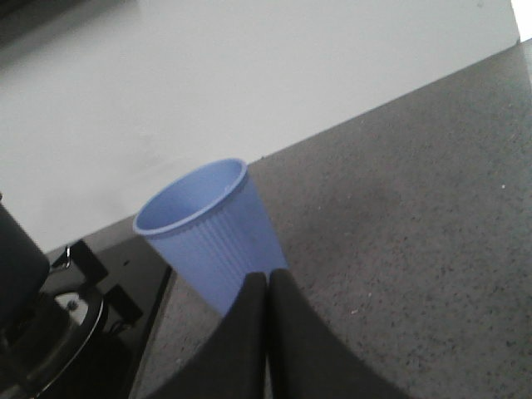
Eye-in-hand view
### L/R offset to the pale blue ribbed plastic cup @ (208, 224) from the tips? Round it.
Left 3 cm

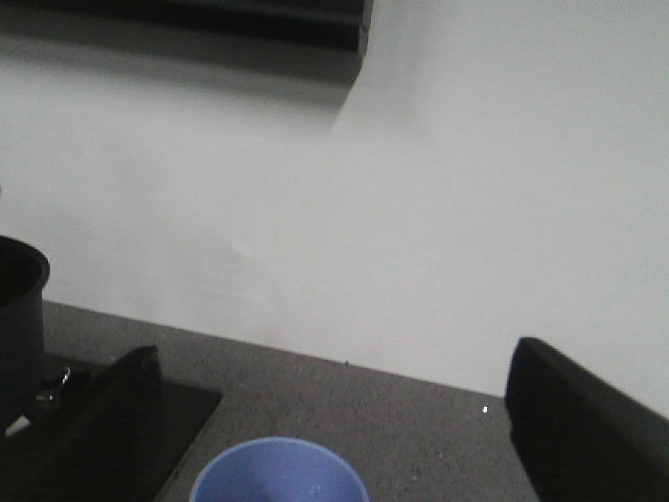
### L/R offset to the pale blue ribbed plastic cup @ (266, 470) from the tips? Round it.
Left 4 cm

